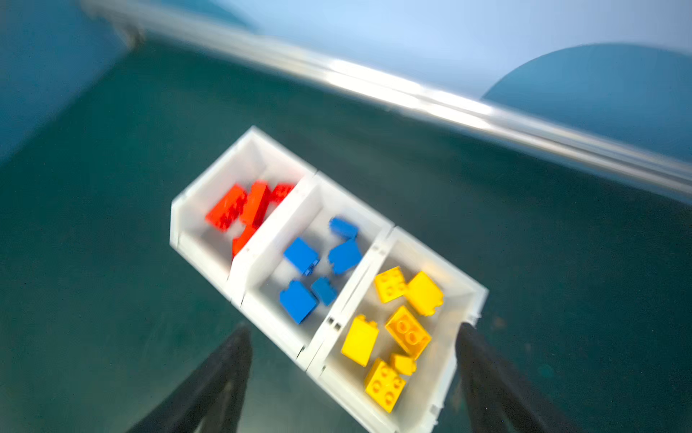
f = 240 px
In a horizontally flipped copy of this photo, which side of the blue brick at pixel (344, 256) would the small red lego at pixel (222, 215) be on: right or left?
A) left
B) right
B)

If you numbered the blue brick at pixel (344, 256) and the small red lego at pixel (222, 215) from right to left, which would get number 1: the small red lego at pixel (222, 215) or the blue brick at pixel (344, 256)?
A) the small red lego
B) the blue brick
B)

